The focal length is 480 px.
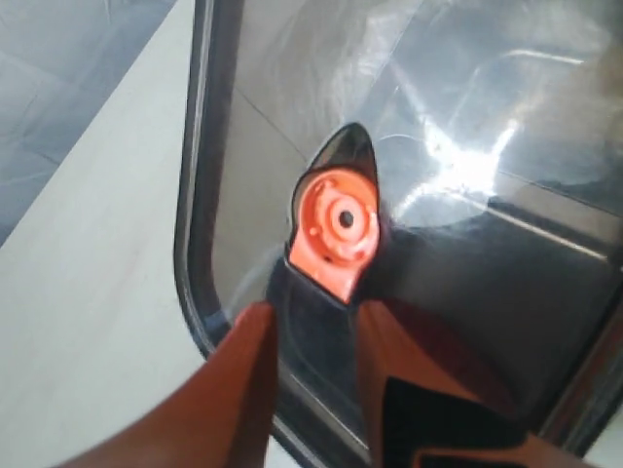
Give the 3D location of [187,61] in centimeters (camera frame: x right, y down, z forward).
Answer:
(-11.6, -14.2, 45.6)

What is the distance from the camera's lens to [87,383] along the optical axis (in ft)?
1.336

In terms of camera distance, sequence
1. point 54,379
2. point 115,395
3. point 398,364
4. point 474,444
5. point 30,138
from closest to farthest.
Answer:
point 474,444, point 398,364, point 115,395, point 54,379, point 30,138

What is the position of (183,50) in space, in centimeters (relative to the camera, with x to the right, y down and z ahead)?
(-12.2, -15.6, 46.6)

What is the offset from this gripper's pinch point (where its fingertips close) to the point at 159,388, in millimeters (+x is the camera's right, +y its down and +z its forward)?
(-114, 99, 238)

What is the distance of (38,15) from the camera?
0.498m

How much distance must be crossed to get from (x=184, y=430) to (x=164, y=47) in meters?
0.482

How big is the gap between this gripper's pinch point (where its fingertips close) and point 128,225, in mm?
361

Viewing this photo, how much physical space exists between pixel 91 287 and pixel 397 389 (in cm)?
42.5

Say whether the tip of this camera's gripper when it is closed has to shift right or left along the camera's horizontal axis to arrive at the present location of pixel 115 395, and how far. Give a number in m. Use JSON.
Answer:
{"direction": "left", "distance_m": 0.156}

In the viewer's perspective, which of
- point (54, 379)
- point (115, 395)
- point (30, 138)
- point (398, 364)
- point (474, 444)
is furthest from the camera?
point (30, 138)

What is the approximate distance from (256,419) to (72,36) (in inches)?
21.80

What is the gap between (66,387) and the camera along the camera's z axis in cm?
42.2

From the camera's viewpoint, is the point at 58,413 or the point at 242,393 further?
the point at 58,413

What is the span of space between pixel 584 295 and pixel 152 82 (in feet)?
1.379

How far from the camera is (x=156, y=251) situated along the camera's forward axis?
405 millimetres

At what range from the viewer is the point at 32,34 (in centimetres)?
50.7

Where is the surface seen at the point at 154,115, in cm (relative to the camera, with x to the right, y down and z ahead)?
(-15.0, -9.3, 46.5)

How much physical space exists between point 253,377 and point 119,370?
0.349 meters

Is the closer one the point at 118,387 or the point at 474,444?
the point at 474,444

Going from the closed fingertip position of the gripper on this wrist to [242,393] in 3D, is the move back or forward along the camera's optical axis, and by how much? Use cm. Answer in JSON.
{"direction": "back", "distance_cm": 4.2}

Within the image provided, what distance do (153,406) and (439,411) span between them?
13.20 inches

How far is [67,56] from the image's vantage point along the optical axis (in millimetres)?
537

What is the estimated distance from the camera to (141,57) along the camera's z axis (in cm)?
50.9

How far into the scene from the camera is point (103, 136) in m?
0.509

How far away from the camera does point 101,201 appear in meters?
0.476

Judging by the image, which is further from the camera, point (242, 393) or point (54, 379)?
point (54, 379)
